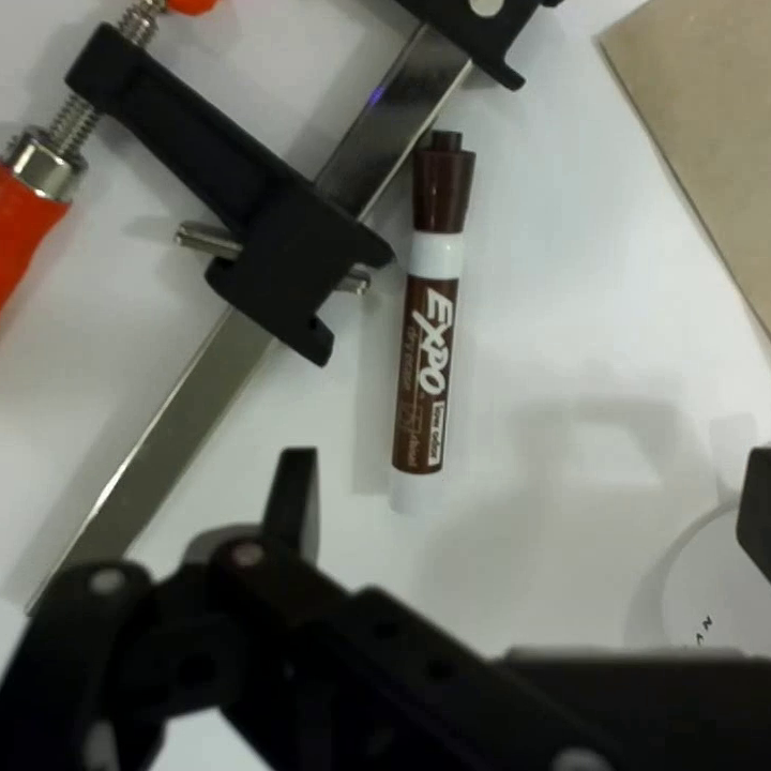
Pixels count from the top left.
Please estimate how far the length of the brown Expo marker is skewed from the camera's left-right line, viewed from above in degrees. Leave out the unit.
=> 86
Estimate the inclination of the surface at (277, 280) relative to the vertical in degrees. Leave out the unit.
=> 84
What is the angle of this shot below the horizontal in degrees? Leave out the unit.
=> 70
